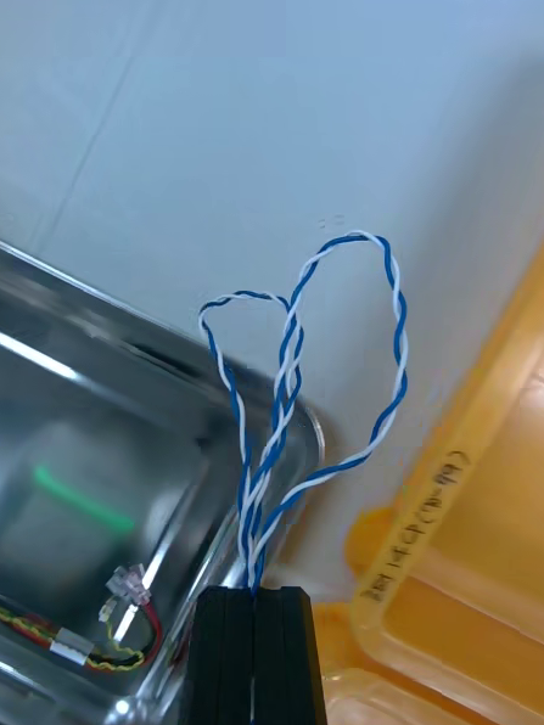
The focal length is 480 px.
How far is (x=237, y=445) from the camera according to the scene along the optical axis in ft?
0.897

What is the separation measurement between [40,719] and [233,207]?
0.314 meters

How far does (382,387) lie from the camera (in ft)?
0.883

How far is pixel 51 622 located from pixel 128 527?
0.265 ft

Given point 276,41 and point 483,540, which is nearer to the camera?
point 276,41

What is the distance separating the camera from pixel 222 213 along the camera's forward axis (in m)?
0.261

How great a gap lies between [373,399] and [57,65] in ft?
0.820

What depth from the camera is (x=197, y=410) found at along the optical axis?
0.891 feet

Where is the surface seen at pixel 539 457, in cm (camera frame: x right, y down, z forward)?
(14.9, 5.3, 26.9)

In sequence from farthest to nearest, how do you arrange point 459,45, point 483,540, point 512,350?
point 483,540, point 459,45, point 512,350

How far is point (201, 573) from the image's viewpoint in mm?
281

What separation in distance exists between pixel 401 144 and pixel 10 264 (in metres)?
0.222

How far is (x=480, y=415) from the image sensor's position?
206mm

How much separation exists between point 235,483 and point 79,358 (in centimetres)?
11.4

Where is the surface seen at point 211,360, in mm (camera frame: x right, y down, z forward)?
(-33, -1, 263)

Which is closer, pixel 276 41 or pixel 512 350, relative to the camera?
pixel 512 350

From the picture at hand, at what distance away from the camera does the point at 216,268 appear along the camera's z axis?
26.4cm

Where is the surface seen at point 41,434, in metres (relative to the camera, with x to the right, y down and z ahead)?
(-0.134, 0.042, 0.275)

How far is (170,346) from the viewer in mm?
265

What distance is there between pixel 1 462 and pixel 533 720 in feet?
0.994

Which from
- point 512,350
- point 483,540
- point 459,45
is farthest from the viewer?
point 483,540

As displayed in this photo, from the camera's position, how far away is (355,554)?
0.271m
